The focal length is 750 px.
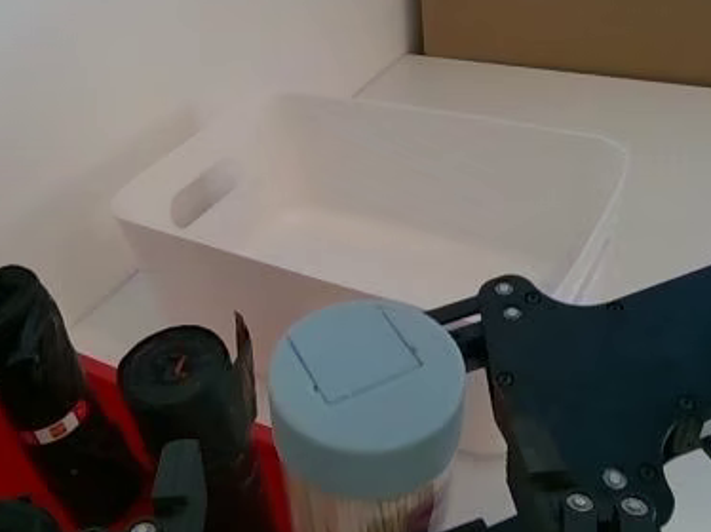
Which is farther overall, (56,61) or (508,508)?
(56,61)

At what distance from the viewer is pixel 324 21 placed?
76.2cm

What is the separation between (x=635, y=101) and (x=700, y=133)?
8.2 centimetres

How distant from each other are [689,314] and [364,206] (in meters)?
0.395

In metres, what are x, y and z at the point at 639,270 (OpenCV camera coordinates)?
(0.206, 0.003, 0.553)

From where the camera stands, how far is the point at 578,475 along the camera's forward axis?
194mm

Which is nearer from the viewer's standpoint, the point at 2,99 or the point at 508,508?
the point at 508,508

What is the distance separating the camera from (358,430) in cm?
19.0

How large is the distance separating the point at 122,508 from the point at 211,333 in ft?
0.557

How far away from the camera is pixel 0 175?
486 millimetres

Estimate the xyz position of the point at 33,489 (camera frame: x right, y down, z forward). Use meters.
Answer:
(-0.188, 0.130, 0.439)

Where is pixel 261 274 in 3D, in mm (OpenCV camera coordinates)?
(-53, 4, 424)

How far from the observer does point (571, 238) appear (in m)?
0.533

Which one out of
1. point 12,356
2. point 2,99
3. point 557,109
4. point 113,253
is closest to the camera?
point 12,356

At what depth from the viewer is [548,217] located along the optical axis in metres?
0.532

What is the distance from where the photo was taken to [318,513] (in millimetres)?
205

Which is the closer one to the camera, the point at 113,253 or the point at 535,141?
the point at 535,141

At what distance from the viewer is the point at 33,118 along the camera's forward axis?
1.631 feet

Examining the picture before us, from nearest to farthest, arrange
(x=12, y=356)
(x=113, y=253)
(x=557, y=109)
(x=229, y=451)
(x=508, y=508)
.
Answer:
(x=229, y=451)
(x=12, y=356)
(x=508, y=508)
(x=113, y=253)
(x=557, y=109)

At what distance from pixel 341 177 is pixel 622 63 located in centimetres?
38.1

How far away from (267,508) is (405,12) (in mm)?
705

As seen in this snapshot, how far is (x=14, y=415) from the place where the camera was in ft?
1.157

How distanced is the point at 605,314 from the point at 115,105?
0.435 m
